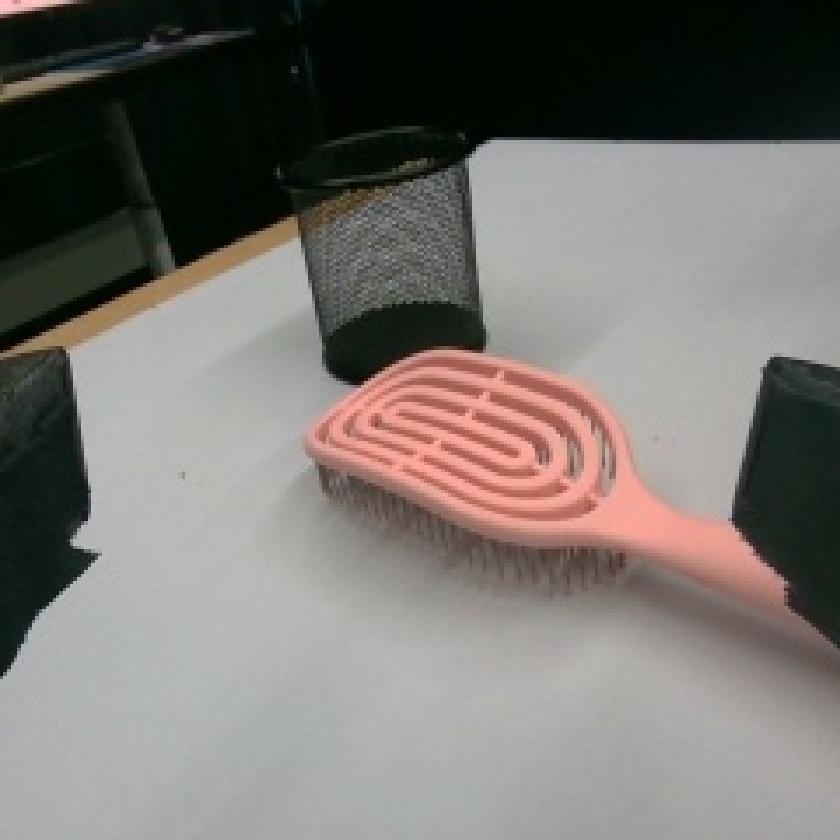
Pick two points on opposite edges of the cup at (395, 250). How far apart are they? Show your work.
Actual size ≈ 7.6 cm
Opposite edges: (307, 269), (471, 234)
Size in the image = √((471 - 307)² + (269 - 234)²) = 168 px
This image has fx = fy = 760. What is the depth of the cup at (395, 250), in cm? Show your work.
Distance = focal length · actual size / size in the image = 760 · 7.6 / 168 = 34.4 cm
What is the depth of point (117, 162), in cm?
184.6
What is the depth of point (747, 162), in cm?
56.7
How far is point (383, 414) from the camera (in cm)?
27.4
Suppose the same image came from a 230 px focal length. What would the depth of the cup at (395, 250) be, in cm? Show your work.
Distance = focal length · actual size / size in the image = 230 · 7.6 / 168 = 10.4 cm
